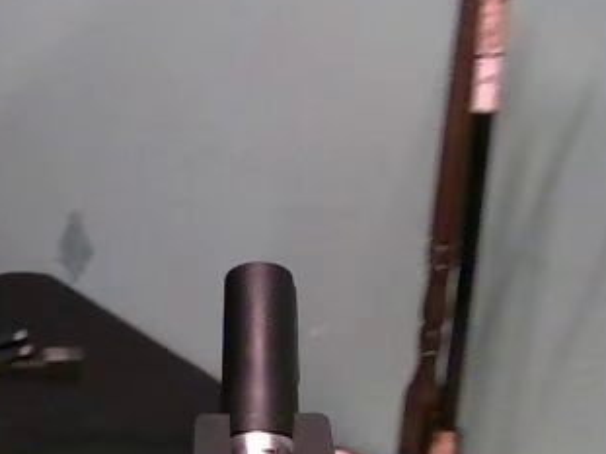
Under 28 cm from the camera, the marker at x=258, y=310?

Yes.

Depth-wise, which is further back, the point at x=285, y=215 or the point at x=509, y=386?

The point at x=285, y=215.

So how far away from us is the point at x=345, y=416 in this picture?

54.5 cm.

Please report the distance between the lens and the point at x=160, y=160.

64.9 cm.

